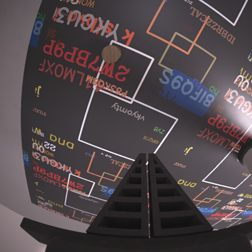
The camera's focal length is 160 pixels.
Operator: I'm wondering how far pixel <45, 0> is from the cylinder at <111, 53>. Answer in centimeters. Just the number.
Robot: 17.8
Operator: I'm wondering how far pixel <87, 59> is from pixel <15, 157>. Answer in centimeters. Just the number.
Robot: 216.7
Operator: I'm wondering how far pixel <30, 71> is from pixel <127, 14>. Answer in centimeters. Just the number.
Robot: 22.4
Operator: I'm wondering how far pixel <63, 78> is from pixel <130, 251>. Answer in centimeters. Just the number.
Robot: 30.2
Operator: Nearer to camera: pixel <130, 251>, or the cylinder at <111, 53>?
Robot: pixel <130, 251>
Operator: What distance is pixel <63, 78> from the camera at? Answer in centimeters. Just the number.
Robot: 28.0
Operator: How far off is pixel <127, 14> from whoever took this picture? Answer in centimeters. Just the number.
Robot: 21.2
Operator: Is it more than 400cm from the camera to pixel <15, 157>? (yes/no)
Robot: No.
